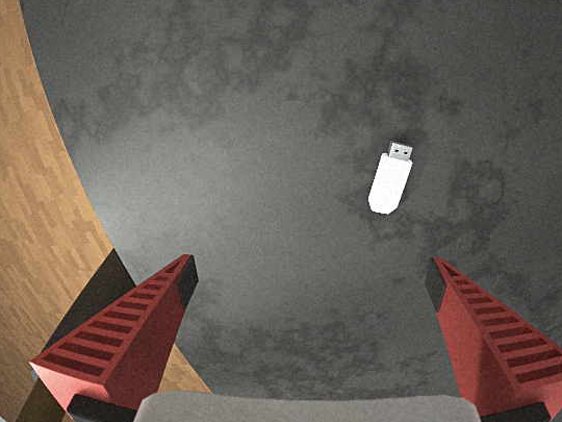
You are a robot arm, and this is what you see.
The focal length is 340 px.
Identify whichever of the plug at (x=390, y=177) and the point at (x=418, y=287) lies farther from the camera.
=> the point at (x=418, y=287)
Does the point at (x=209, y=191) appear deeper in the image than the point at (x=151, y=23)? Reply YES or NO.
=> YES
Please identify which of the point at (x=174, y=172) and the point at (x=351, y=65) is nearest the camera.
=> the point at (x=351, y=65)
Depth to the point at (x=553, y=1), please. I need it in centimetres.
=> 14.4 cm
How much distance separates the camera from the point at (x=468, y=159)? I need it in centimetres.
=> 20.4 cm
